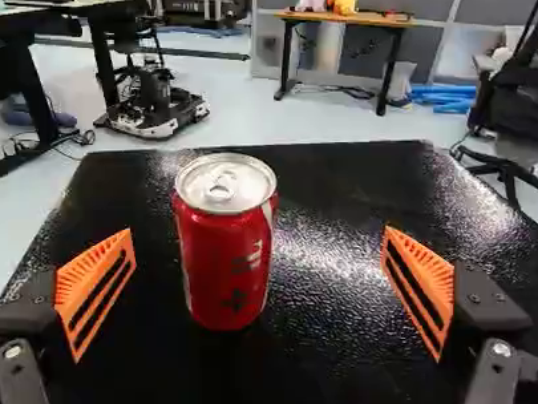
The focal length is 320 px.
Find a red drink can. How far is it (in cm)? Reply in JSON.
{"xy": [225, 259], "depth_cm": 17.5}
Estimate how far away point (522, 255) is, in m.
0.274
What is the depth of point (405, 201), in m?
0.337
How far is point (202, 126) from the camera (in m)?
2.308
